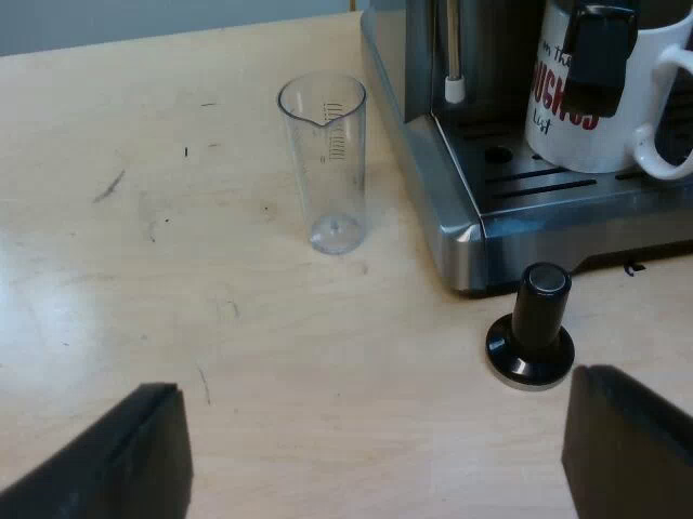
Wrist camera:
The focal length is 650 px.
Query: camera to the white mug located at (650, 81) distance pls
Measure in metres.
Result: 0.364
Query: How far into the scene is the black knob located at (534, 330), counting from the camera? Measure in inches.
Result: 14.0
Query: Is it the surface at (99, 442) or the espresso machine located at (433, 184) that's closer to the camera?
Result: surface at (99, 442)
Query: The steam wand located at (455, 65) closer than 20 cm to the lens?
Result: No.
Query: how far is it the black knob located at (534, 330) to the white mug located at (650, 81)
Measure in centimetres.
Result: 15.2
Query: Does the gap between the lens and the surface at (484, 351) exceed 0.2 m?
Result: Yes.
